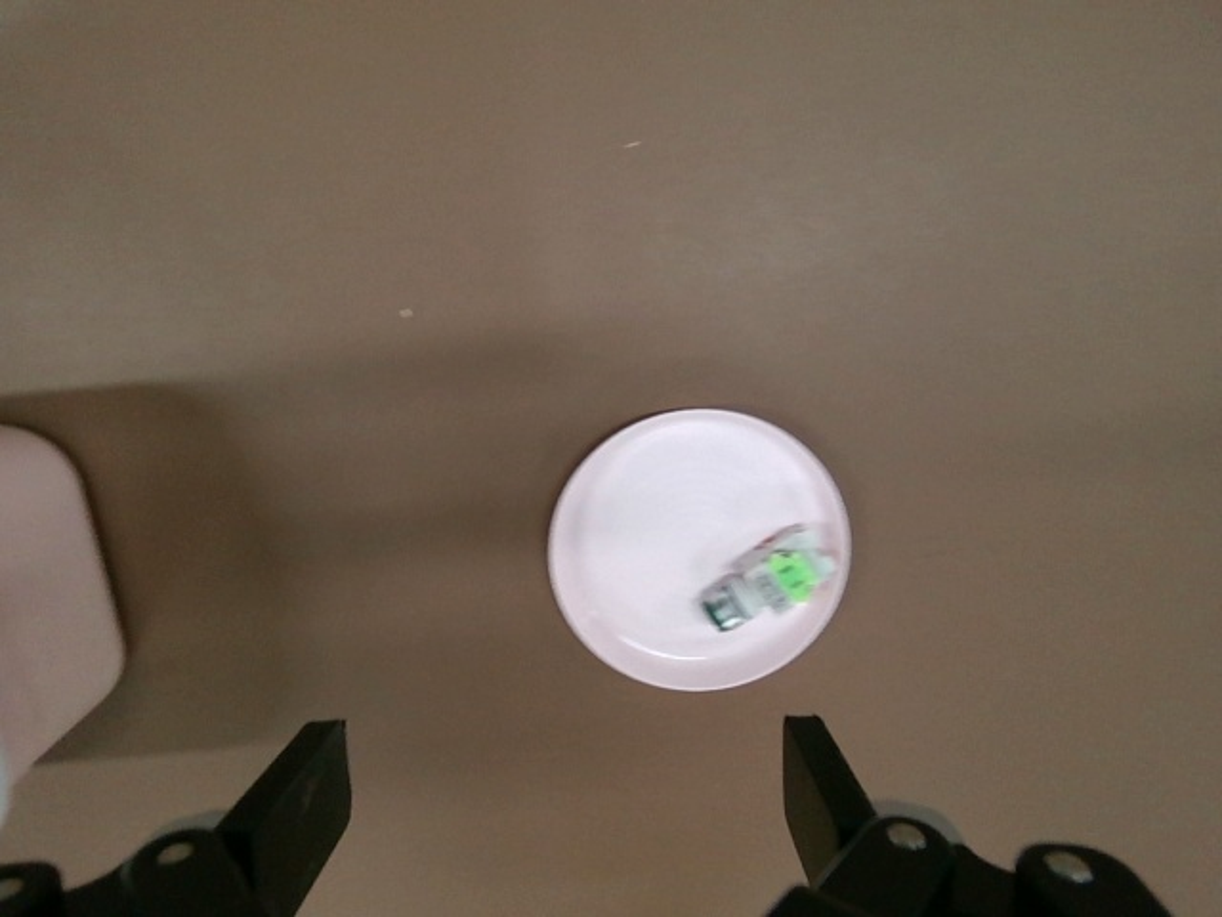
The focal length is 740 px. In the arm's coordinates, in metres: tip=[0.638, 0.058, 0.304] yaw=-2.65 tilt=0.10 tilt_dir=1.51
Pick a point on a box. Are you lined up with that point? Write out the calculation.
Box: pixel (48, 574)
Going straight down, the gripper lands at: (618, 460)
Error right in the image ≈ -0.328 m
Error up in the image ≈ -0.053 m
Image right, in the arm's axes = (cos(yaw), sin(yaw)) = (cos(-2.65), sin(-2.65)) = (-0.882, -0.472)
Image up, in the arm's axes = (-sin(yaw), cos(yaw)) = (0.472, -0.882)
Move = error right · image right + error up · image up = -0.328 · (-0.882, -0.472) + (-0.053) · (0.472, -0.882) = (0.264, 0.202) m
Target = tip + move = (0.638, 0.058) + (0.264, 0.202) = (0.902, 0.260) m
Length of the move = √(0.264² + 0.202²) = 0.332 m
Lined up (within 0.02 m)? 0.332 ≥ 0.02, so no
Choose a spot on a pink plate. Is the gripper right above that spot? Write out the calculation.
Pink plate: pixel (640, 535)
Going straight down, the gripper lands at: (618, 460)
Error right in the image ≈ 0.013 m
Error up in the image ≈ -0.049 m
Image right, in the arm's axes = (cos(yaw), sin(yaw)) = (cos(-2.65), sin(-2.65)) = (-0.882, -0.472)
Image up, in the arm's axes = (-sin(yaw), cos(yaw)) = (0.472, -0.882)
Move = error right · image right + error up · image up = 0.013 · (-0.882, -0.472) + (-0.049) · (0.472, -0.882) = (-0.035, 0.037) m
Target = tip + move = (0.638, 0.058) + (-0.035, 0.037) = (0.603, 0.095) m
Length of the move = √((-0.035)² + 0.037²) = 0.051 m
Lined up (within 0.02 m)? 0.051 ≥ 0.02, so no
